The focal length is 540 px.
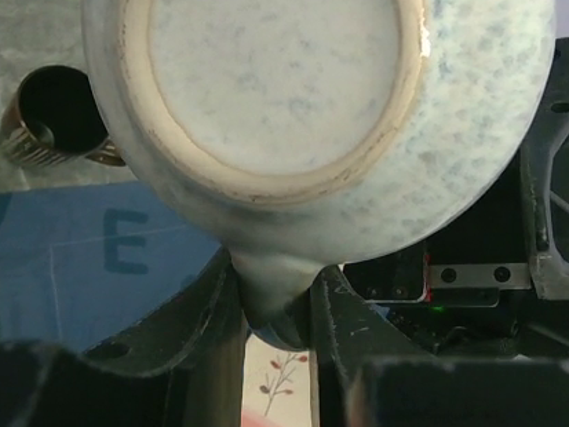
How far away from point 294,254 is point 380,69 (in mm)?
43

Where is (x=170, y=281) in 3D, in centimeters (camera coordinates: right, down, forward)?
(-10.5, 6.3, 50.4)

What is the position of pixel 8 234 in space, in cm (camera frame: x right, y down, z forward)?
(-21.1, 1.6, 42.1)

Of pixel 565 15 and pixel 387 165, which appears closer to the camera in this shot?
pixel 387 165

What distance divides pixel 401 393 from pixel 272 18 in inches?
3.17

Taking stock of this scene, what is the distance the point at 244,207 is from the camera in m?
0.110

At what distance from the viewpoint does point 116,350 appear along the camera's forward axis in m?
0.076

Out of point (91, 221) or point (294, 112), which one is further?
point (91, 221)

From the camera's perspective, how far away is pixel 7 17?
45.2 cm

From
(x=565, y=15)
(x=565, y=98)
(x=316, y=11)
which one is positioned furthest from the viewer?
(x=565, y=15)

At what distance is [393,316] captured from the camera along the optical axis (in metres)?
0.303

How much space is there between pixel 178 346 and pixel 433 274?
0.530 feet

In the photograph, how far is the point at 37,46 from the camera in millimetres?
465

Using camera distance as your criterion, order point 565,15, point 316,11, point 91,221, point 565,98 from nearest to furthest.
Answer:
point 316,11 → point 565,98 → point 91,221 → point 565,15

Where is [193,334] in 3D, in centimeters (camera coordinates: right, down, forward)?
(-1.4, 1.9, 8.6)

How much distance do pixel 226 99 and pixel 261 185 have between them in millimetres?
18

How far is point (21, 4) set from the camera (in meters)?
0.461

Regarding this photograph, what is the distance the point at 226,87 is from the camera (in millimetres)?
102

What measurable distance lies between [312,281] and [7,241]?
375 mm

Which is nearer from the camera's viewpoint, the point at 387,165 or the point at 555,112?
the point at 387,165

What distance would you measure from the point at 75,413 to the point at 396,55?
0.266 ft

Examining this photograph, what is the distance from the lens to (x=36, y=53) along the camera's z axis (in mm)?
463

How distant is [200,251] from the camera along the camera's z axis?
1.746 ft
